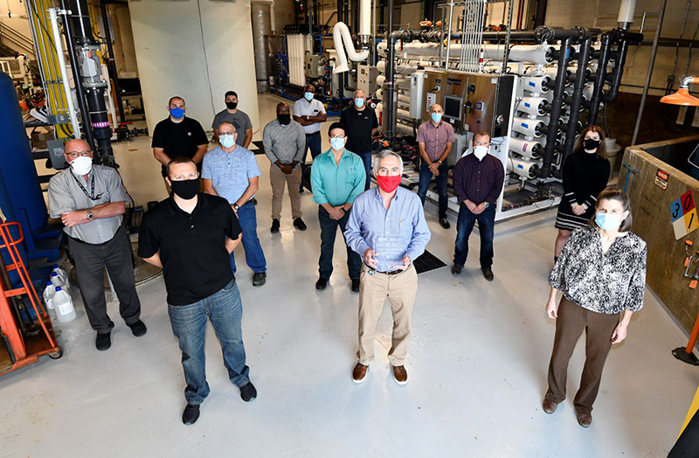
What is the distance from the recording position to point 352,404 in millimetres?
3186

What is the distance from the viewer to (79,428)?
2998 mm

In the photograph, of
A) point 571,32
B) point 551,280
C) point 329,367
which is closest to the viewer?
point 551,280

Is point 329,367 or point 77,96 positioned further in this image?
point 77,96

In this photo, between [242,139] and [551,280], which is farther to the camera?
[242,139]

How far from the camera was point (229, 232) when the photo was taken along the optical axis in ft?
9.18

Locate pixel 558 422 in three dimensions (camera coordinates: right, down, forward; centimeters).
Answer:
(141, 131, 303)

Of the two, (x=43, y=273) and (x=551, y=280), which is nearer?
(x=551, y=280)

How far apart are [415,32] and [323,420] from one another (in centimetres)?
770

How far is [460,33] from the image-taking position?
24.8 feet

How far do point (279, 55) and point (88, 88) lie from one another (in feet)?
49.7

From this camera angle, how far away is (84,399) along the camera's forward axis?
324 centimetres

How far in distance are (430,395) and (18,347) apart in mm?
3158

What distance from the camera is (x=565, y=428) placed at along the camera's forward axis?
298cm

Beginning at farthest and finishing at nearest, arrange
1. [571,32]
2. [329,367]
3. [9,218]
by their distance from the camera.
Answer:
[571,32] > [9,218] > [329,367]

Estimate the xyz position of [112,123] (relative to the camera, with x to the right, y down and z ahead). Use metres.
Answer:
(-6.01, -2.67, 11.34)

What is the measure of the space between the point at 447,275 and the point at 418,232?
6.72ft

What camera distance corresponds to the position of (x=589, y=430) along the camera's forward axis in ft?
9.73

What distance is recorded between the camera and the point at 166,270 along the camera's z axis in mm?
2668

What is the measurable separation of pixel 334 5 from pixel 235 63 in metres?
9.41

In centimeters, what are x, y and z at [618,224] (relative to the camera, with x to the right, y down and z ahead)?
(151, -3, 251)

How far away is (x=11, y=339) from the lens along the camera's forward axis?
11.2 feet

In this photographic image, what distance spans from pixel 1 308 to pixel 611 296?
4.12 m
